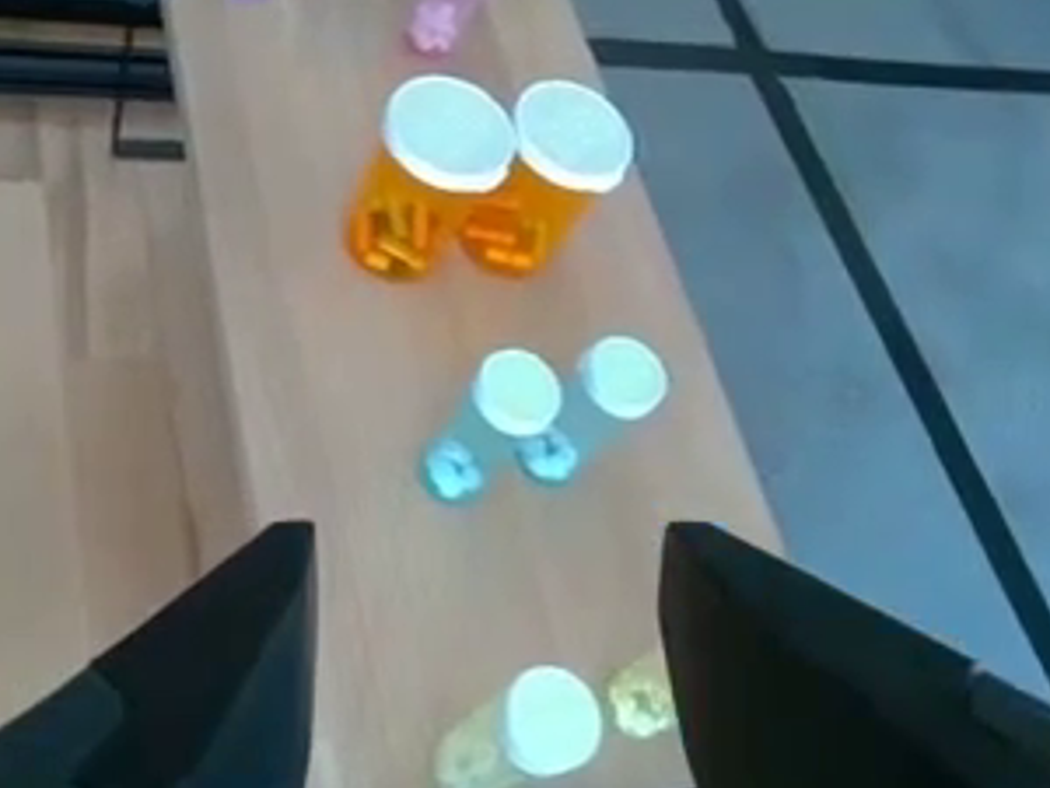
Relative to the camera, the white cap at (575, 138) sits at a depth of 40.4 centimeters.
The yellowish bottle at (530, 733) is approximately 2.2 centimeters in width.
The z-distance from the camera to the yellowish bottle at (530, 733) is 29.0 centimeters.
